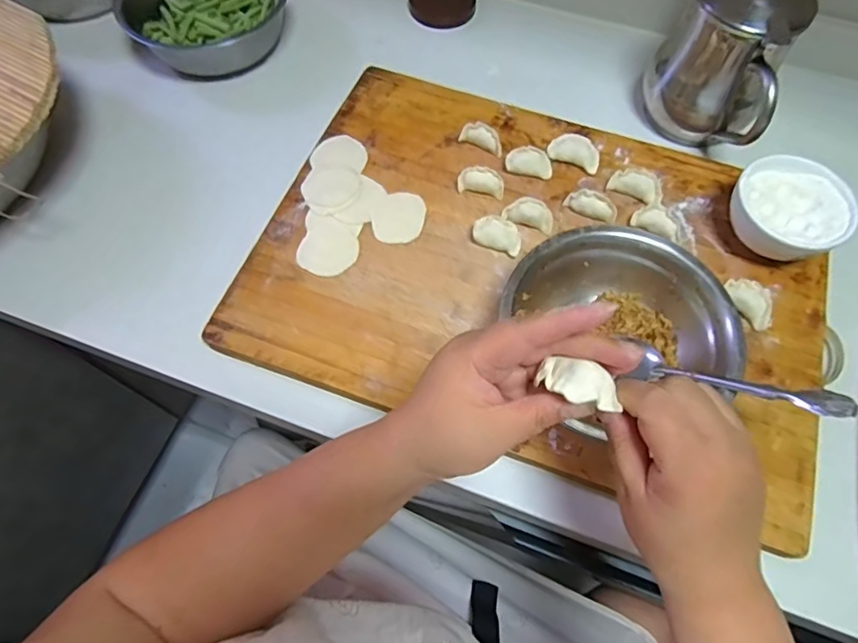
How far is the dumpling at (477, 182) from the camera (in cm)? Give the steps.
Edges: (457, 177), (504, 185)
Real span ≈ 4.6 cm
Apparent span = √((504 - 457)² + (185 - 177)²) = 48 px
Focal length ≈ 530 px
Depth = focal length × real span / apparent span = 530 × 4.6 / 48 = 50.8 cm
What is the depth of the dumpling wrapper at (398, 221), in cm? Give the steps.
Edges: (370, 218), (425, 218)
Real span ≈ 5.2 cm
Apparent span = 425 - 370 = 55 px
Depth = focal length × real span / apparent span = 530 × 5.2 / 55 = 50.1 cm
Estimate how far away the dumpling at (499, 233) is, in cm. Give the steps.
Edges: (472, 226), (521, 244)
Real span ≈ 4.8 cm
Apparent span = √((521 - 472)² + (244 - 226)²) = 52 px
Depth = focal length × real span / apparent span = 530 × 4.8 / 52 = 48.9 cm
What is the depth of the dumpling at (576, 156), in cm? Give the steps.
Edges: (548, 144), (599, 164)
Real span ≈ 5.5 cm
Apparent span = √((599 - 548)² + (164 - 144)²) = 55 px
Depth = focal length × real span / apparent span = 530 × 5.5 / 55 = 53.0 cm
